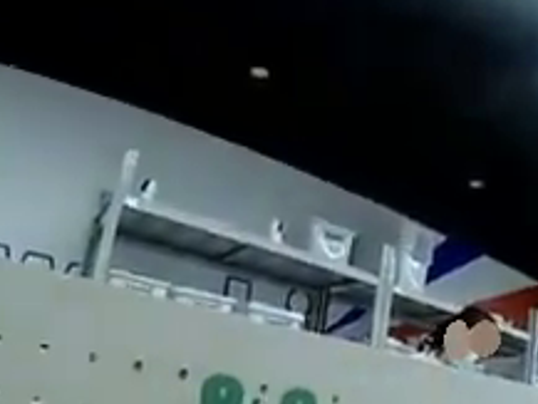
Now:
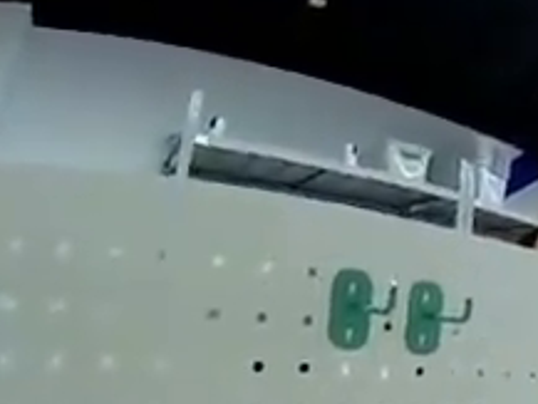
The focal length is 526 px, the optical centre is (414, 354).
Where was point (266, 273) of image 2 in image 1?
[139, 373]
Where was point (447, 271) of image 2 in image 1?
[323, 379]
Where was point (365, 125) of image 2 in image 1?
[297, 197]
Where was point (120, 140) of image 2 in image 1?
[55, 188]
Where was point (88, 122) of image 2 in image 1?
[25, 168]
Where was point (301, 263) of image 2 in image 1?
[173, 366]
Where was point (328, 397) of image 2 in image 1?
out of view
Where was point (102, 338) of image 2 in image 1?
out of view
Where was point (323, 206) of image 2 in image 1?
[198, 310]
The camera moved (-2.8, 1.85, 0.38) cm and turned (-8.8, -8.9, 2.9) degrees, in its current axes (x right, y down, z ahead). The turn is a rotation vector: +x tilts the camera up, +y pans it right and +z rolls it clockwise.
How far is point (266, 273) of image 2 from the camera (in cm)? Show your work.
In image 1: (139, 373)
Lens distortion: too large to triangulate
Estimated depth ≈ 25.9 cm
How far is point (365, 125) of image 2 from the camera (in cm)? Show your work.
In image 1: (297, 197)
Lens distortion: too large to triangulate
Estimated depth ≈ 306.8 cm
